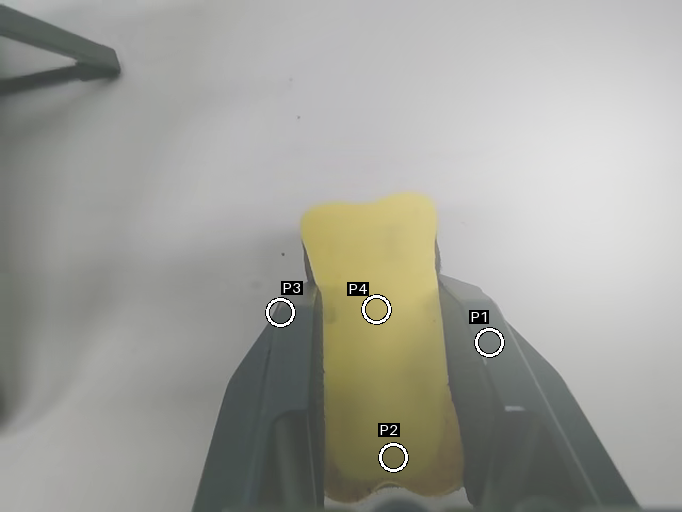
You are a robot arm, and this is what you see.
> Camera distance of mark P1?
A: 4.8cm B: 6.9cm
B
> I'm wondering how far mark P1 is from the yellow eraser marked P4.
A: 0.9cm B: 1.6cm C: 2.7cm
C
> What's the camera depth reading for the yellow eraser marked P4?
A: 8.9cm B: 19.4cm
A
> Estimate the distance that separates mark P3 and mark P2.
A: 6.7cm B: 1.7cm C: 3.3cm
C
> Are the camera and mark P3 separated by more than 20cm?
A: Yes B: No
B
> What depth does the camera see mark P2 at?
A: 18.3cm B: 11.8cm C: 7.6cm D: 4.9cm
C
